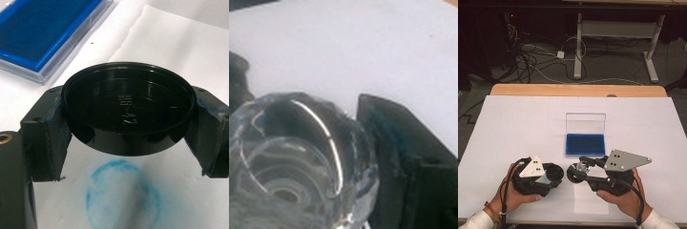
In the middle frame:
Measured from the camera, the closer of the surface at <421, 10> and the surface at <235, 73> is the surface at <235, 73>.
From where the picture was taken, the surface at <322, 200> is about three inches away.
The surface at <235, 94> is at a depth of nine inches.
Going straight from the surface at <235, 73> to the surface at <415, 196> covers seven inches.
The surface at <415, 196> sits three inches from the camera.
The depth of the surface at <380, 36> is nineteen inches.
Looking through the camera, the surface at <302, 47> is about eighteen inches away.
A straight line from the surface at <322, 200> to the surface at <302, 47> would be fifteen inches long.
